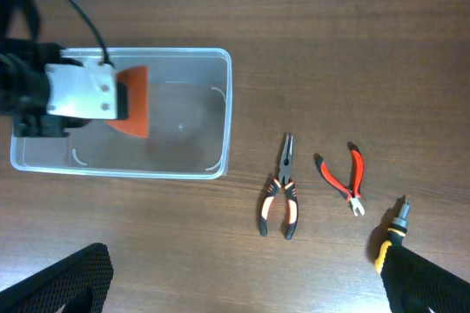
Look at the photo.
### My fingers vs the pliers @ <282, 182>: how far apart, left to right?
5.6 centimetres right

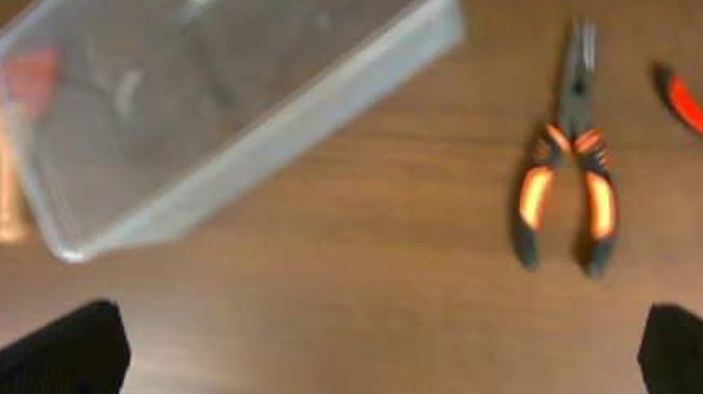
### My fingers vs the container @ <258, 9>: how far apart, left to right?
10.8 centimetres left

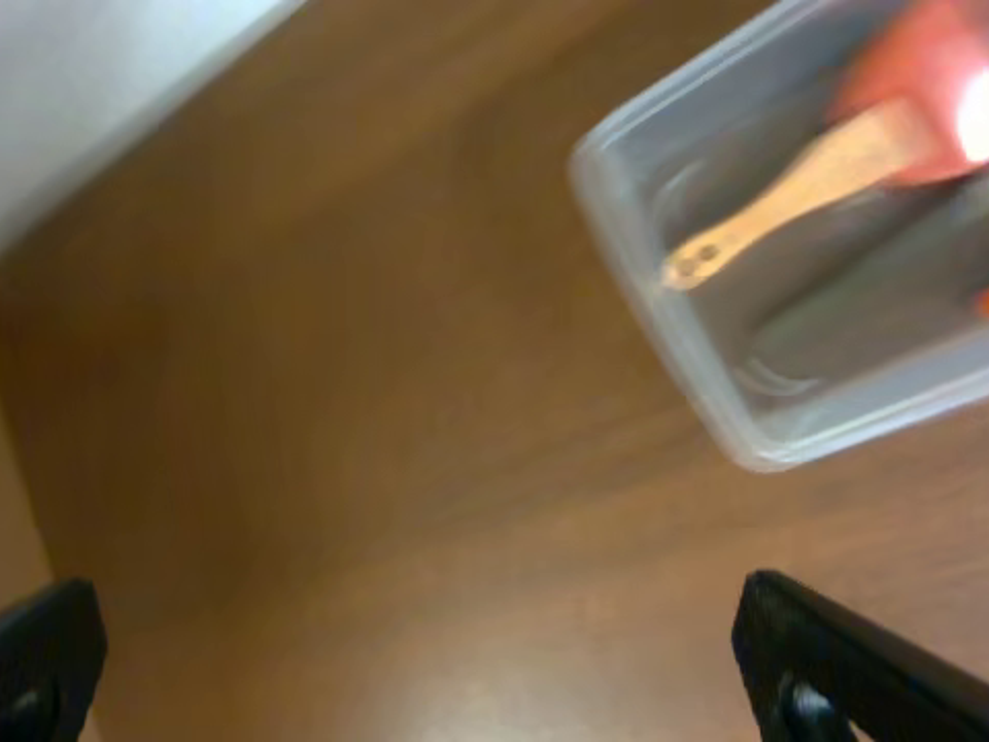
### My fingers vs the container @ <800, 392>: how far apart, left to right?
21.4 centimetres right

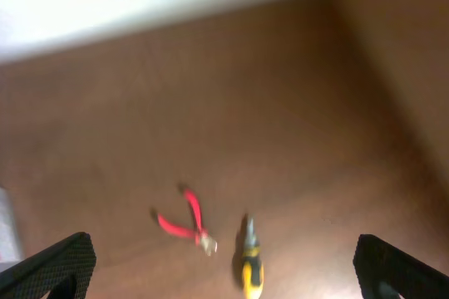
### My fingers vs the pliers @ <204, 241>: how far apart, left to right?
3.1 centimetres left

